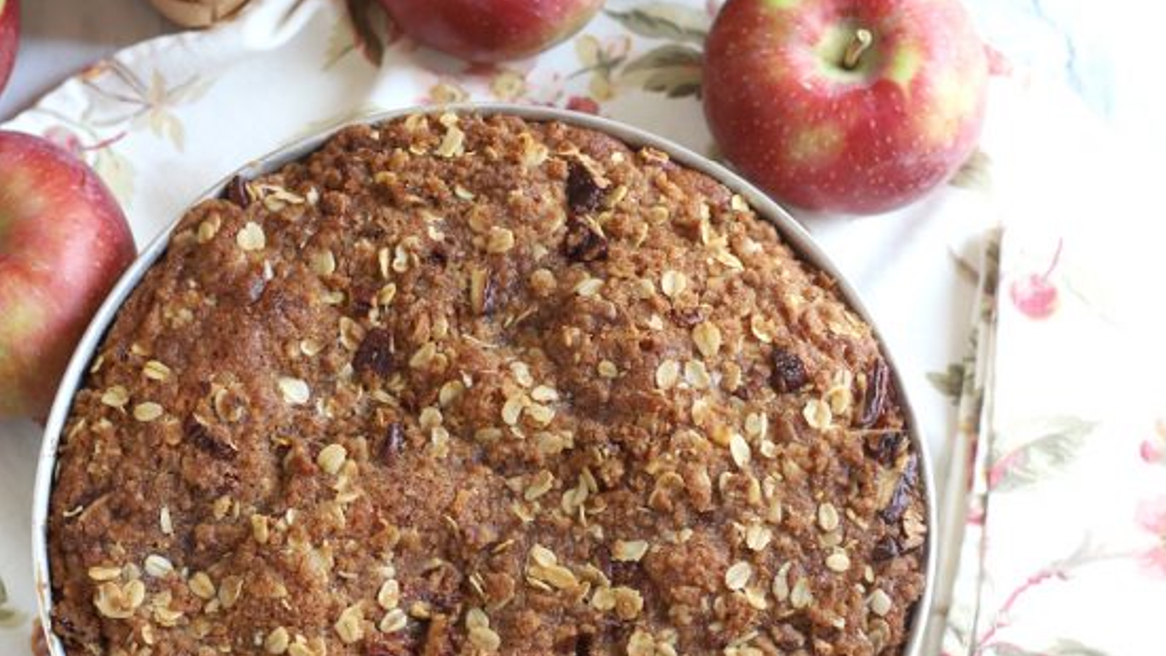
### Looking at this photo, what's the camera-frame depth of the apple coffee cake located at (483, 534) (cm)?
85.0 centimeters

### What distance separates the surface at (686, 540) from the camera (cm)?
84.6 centimeters

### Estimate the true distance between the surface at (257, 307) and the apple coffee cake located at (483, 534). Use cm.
8.9 centimeters

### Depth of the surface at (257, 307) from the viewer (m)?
0.871 meters

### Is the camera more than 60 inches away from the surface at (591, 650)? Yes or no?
No

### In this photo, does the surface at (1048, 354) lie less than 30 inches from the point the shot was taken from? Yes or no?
No

